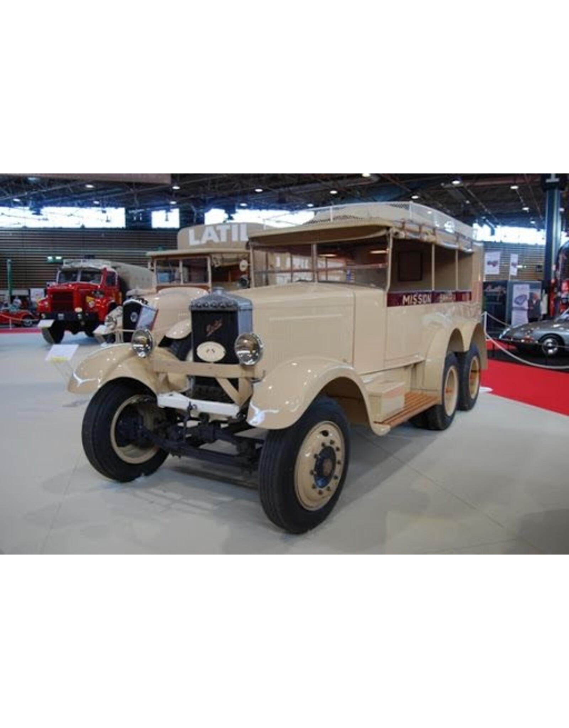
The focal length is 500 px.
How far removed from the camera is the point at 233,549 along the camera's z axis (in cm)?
275

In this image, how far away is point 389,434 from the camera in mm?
4953

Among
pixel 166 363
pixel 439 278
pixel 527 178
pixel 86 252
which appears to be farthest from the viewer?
pixel 86 252

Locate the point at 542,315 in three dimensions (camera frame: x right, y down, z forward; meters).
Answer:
(6.91, -1.31, 13.31)

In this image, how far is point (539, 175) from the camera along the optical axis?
50.8ft

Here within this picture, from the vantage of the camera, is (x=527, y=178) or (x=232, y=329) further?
(x=527, y=178)

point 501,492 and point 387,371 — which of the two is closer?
point 501,492

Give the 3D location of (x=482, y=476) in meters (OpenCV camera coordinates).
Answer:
(1.52, 0.86, 3.81)

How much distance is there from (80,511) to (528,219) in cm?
3420

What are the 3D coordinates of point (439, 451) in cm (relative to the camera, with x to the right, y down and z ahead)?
(138, 78, 440)

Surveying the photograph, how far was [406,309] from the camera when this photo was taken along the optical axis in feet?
14.6

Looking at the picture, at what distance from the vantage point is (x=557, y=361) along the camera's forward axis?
9.86 m

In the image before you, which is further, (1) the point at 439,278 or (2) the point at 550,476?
(1) the point at 439,278

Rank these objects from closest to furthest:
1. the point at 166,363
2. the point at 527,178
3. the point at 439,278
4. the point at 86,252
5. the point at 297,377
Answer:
the point at 297,377, the point at 166,363, the point at 439,278, the point at 527,178, the point at 86,252

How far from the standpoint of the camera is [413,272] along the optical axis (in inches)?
202

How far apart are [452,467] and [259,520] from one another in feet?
5.76

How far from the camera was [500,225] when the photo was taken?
33.3 metres

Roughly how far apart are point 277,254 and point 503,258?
33.4 m

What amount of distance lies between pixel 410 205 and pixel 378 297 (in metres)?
1.78

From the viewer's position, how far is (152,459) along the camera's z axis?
152 inches

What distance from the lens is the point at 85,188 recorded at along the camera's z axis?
70.9 ft

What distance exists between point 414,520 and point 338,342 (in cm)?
133

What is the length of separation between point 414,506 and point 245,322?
165cm
